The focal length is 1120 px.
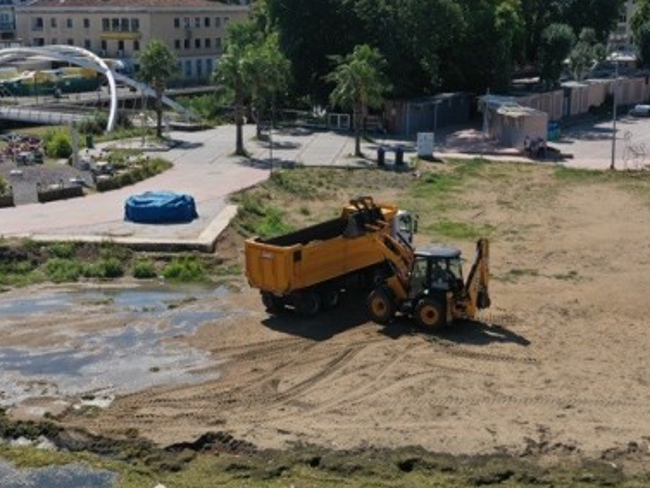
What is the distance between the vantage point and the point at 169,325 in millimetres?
27998

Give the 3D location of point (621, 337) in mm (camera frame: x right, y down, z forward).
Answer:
(6985, 2195, 26316)

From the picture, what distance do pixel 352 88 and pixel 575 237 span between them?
729 inches

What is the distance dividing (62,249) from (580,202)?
2023 centimetres

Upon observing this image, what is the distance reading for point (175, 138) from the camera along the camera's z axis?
5881 centimetres

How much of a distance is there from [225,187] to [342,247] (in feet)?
58.2

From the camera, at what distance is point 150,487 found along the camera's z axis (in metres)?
19.1

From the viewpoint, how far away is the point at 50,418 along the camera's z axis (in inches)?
861

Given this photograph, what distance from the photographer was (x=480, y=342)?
1020 inches

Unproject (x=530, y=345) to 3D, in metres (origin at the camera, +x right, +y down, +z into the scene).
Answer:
(4.72, 2.34, 25.66)

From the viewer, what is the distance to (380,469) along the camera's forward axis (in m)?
19.4

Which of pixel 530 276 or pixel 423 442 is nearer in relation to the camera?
pixel 423 442

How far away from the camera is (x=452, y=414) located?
21.7 meters

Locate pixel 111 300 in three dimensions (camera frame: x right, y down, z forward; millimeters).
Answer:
(-5837, 1554, 30428)

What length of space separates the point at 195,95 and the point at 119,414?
191ft

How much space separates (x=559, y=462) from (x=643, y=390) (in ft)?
13.3

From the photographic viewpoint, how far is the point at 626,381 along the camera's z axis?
23.3m

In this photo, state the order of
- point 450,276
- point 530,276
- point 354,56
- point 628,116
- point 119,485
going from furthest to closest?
1. point 628,116
2. point 354,56
3. point 530,276
4. point 450,276
5. point 119,485

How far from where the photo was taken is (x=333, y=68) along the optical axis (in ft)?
213

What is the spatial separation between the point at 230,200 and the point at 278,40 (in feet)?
84.1

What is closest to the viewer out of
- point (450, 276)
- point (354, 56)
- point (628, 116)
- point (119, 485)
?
point (119, 485)

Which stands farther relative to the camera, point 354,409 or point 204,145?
point 204,145

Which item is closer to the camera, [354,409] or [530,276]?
[354,409]
